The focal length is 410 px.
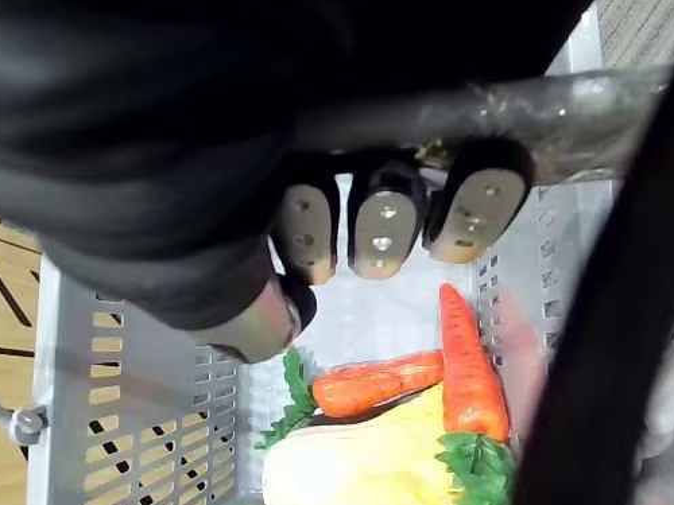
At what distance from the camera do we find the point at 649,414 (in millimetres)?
107

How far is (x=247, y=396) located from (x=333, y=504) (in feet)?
0.355

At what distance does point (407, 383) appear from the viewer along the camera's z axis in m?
0.294

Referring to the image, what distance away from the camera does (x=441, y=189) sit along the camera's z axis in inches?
3.71

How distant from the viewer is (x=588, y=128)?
0.078 metres

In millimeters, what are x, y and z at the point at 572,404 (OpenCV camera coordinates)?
(64, 42, 113)

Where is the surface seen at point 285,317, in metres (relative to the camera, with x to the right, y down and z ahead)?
(-0.012, 0.015, 0.094)

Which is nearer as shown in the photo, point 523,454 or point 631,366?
point 631,366

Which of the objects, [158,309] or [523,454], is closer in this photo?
[158,309]

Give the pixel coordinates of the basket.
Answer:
(113, 441)

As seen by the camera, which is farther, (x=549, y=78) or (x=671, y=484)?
(x=671, y=484)

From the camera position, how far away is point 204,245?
0.196 ft

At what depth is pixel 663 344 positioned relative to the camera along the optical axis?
9.3cm

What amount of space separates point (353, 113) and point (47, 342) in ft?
0.579

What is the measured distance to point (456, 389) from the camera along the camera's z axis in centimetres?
24.7

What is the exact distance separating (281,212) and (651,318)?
0.272ft

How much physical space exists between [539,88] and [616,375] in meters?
0.072

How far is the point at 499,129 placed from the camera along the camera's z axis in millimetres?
78
